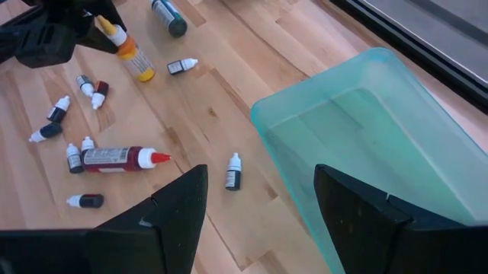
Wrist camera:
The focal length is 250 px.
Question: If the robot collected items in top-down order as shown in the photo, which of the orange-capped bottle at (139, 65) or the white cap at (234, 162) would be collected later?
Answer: The white cap.

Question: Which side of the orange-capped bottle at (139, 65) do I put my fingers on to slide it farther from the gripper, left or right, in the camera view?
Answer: Right.

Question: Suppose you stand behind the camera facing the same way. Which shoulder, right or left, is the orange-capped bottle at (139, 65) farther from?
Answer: Right.

